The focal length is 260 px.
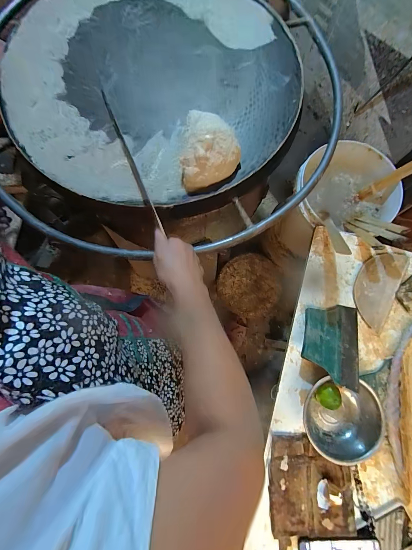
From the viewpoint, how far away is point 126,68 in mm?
565

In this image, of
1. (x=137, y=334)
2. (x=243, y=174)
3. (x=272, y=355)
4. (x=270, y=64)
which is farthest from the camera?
(x=272, y=355)

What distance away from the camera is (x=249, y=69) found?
566 millimetres

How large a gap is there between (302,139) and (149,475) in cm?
115.0

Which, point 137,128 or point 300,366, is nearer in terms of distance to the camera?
point 137,128

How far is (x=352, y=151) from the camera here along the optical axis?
725 millimetres

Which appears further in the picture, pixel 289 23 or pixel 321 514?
pixel 289 23

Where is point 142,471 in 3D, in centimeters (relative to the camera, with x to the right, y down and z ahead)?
(-4.0, 12.9, 17.8)

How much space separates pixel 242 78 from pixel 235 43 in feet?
0.338

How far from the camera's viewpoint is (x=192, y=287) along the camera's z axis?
385mm

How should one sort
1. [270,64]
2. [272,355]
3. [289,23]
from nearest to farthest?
1. [270,64]
2. [289,23]
3. [272,355]

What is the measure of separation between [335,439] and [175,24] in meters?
0.992

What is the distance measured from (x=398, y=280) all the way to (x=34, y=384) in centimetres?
73.4

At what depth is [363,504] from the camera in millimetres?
536

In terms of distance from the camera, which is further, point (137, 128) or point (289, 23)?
point (289, 23)

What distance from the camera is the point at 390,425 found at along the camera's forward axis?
1.813 ft

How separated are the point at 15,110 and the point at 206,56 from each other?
1.348 feet

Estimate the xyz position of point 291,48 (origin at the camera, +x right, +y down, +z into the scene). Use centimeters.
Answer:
(20.1, -52.2, 58.1)

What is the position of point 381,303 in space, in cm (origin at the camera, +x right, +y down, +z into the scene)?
(42.8, 6.9, 60.0)

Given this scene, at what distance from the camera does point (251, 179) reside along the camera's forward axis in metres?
0.516

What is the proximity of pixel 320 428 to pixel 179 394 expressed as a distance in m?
0.331

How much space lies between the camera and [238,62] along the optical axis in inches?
22.42

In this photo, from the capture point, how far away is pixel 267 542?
21.34 inches
